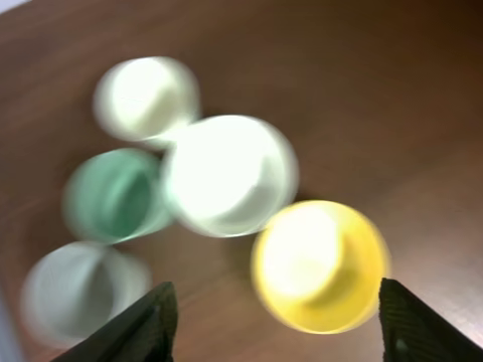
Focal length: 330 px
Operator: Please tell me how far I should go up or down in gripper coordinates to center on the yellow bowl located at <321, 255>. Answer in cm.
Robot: 14.6 cm down
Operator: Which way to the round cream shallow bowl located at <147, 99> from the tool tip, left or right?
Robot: left
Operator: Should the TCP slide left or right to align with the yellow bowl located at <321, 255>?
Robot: right
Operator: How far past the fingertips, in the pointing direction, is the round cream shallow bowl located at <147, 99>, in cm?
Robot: 25.3 cm
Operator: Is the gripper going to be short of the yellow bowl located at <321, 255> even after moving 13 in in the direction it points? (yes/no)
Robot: no
